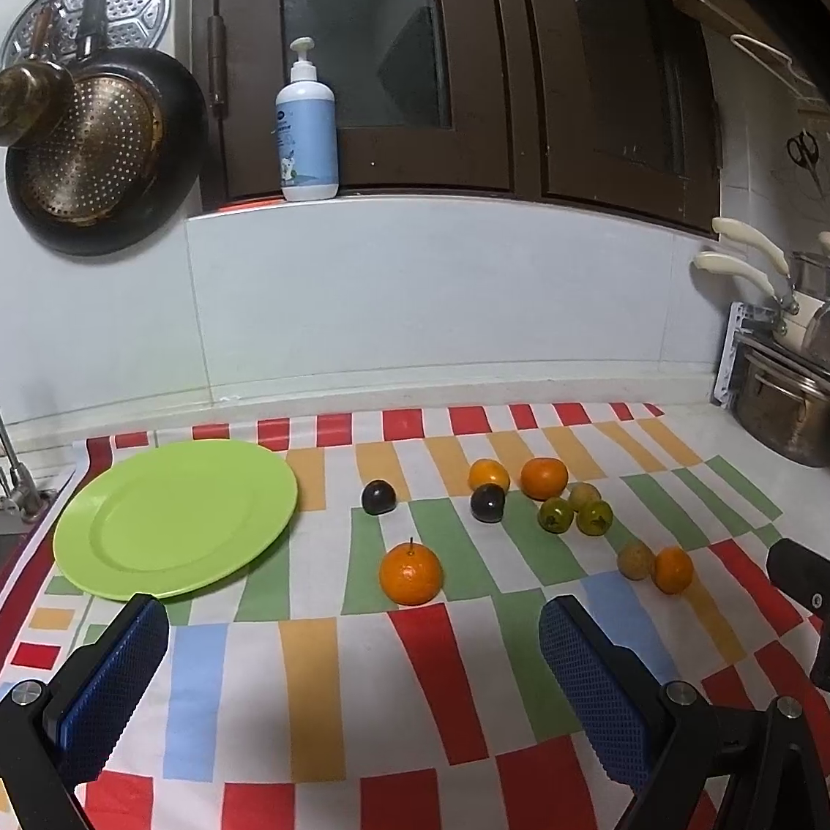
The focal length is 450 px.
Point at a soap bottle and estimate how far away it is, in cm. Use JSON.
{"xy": [307, 139], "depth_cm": 35.0}
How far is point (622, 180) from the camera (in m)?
0.431
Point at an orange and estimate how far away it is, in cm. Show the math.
Position in the image: (409, 569)
Endpoints: (391, 549), (430, 600)
Size in pixels = sqrt((430 - 391)^2 + (600 - 549)^2) = 64 px
Real size: about 4.1 cm
Distance = focal length * real size / size in pixels = 450 * 4.1 / 64 = 28.8 cm
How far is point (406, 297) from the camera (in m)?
0.442
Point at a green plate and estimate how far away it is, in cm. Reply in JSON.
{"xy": [177, 516], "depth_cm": 36.6}
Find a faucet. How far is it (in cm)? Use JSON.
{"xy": [19, 486], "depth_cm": 38.4}
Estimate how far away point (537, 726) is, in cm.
19.5
